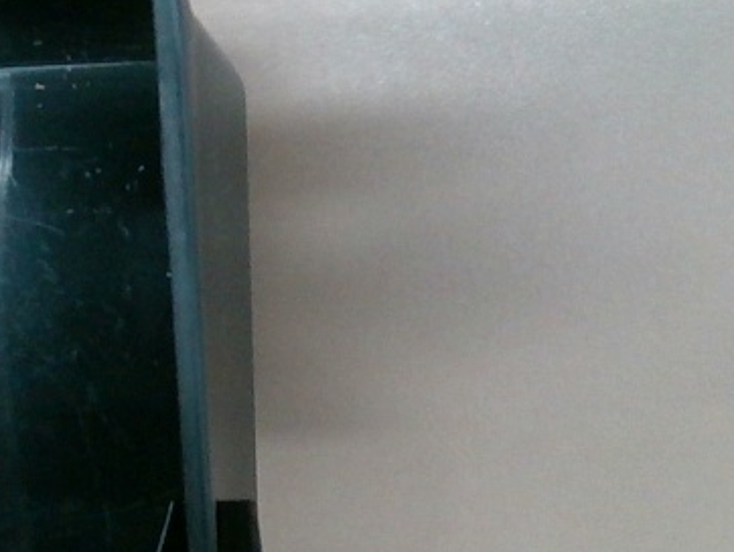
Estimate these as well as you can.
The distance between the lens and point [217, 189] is 14.7cm.
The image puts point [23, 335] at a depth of 22.8cm.
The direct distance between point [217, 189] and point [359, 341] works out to 15.1cm.
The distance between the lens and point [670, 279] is 28.8cm.
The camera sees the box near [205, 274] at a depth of 13.1cm.
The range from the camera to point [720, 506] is 31.2cm.
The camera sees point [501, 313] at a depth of 29.0cm.
